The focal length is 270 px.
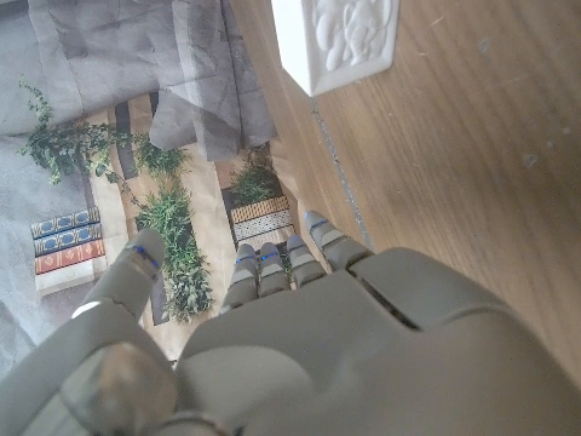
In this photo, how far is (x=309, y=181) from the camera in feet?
1.50

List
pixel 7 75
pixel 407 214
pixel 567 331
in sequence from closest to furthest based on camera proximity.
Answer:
pixel 567 331 < pixel 407 214 < pixel 7 75

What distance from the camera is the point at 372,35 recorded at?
154 mm

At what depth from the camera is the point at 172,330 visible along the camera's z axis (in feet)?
1.60

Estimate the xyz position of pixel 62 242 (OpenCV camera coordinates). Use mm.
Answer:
(-462, 46, 502)

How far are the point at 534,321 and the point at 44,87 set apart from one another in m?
0.87

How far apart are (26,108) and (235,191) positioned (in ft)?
1.73

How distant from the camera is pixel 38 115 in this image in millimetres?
572

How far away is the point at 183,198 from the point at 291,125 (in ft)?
0.83

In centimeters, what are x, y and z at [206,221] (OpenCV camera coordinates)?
(-17.1, 0.6, 53.0)

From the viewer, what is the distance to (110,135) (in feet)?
1.78

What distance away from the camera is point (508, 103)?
115 mm

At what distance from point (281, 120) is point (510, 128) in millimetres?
419

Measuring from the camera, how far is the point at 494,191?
0.13 metres

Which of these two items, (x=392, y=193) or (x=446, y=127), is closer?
(x=446, y=127)

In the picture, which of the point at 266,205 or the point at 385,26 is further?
the point at 266,205

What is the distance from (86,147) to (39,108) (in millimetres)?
187

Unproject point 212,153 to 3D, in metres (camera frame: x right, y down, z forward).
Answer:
(-0.164, -0.123, 0.550)

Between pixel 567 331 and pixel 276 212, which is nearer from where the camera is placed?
pixel 567 331

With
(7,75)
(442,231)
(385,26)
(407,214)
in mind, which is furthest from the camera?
(7,75)

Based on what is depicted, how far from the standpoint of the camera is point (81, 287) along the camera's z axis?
1.605 ft

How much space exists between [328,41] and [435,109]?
0.07 m

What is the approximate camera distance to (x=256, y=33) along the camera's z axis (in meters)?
0.47
